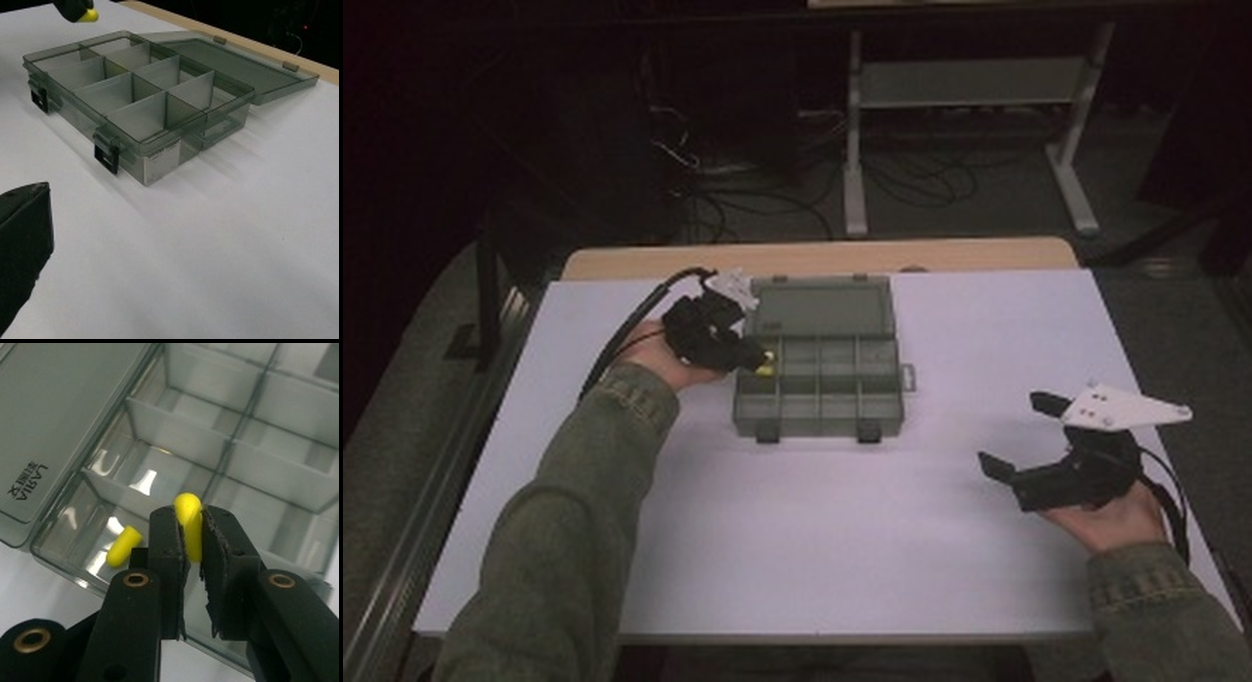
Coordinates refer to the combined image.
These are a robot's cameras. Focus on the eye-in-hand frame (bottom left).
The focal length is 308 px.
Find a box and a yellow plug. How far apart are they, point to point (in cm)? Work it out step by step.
Box: at (288, 435), depth ~ 20.4 cm
Yellow plug: at (188, 521), depth ~ 9.1 cm
Difference in the image plane ~ 9.4 cm
Depth difference = 20.4 - 9.1 = 11.3 cm
Total distance = sqrt(difference in the image plane**2 + depth difference**2) = sqrt(9.4**2 + 11.3**2) = 14.7 cm
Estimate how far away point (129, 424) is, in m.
0.19
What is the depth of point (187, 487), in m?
0.20
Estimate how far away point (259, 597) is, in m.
0.07
